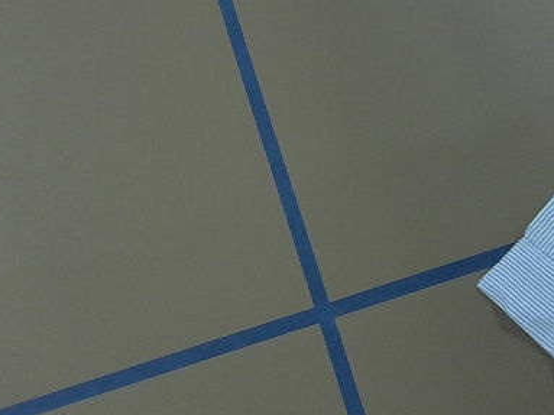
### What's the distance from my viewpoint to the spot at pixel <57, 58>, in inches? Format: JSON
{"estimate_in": 18.9}

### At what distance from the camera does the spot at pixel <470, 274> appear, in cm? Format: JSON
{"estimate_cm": 42.6}

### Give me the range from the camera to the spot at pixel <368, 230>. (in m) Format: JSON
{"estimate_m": 0.436}

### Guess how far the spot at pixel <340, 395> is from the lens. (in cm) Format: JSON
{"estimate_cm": 41.8}

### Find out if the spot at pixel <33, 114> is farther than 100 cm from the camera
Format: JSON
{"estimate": false}

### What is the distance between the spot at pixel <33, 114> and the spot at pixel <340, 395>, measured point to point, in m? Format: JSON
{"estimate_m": 0.281}

